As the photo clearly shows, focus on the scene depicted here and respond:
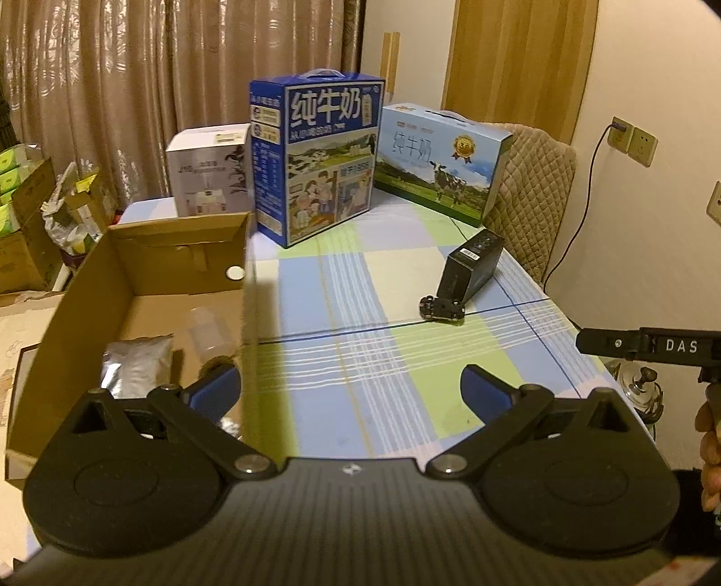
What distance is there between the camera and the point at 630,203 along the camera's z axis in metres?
0.688

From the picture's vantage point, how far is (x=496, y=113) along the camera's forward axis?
2.470 ft

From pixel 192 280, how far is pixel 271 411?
0.231 meters

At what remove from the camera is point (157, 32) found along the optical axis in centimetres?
93.3

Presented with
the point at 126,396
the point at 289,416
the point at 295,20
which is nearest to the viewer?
the point at 126,396

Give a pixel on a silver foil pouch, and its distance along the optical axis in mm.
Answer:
(137, 368), 302 mm

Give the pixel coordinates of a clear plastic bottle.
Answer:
(209, 331)

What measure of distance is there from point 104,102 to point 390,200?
1.451 m

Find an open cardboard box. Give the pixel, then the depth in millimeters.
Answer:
(81,307), 294 millimeters

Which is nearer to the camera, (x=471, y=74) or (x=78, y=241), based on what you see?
(x=471, y=74)

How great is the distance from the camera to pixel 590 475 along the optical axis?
0.045m

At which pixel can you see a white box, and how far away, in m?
(209, 169), 0.489 m

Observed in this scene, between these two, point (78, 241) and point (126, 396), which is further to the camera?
point (78, 241)

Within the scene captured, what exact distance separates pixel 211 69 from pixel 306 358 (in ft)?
4.659

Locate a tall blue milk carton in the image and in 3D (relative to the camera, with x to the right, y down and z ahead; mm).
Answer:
(315, 157), at (-60, -203, 510)

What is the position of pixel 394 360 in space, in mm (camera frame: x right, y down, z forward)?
(54, 96, 413)

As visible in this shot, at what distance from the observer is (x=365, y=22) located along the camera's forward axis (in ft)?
3.696

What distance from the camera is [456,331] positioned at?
45.8cm

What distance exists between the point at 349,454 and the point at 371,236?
0.411m

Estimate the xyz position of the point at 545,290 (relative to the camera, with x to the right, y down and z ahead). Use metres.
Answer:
(0.706, 0.023, 1.087)

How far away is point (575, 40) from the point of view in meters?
0.614

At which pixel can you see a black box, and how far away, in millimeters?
(473, 266), 445 millimeters

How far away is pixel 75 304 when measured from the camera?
0.282 metres
